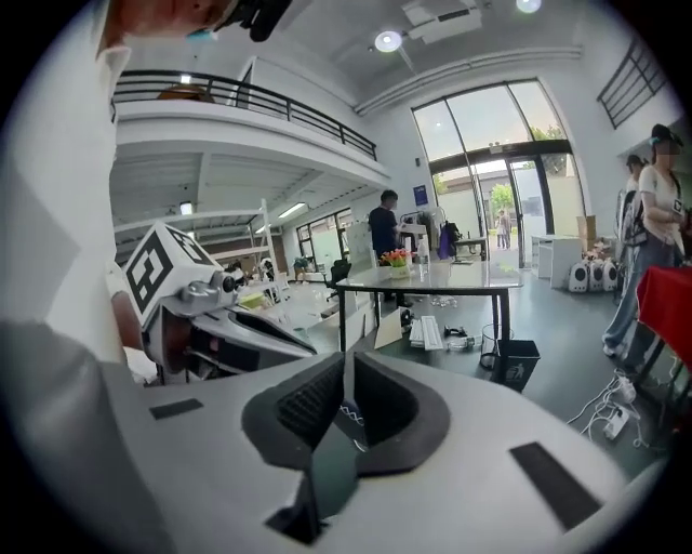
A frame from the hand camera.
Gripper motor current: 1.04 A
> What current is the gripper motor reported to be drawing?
The gripper motor is reported to be drawing 1.04 A.
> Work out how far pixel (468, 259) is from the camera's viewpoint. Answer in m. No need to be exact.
3.2 m
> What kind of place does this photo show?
It shows a bright indoor workspace with a high ceiling and an upper-level railing.
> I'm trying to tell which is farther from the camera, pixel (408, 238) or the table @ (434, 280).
pixel (408, 238)
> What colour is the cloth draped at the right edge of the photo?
The cloth is red.
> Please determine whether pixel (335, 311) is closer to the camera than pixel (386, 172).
yes
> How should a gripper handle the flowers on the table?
It should hold them by their pot with a gentle grip and keep them upright, so the petals and stems aren't crushed.
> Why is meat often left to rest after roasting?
Resting lets the juices settle back through the meat, so it loses less of them when it is cut.
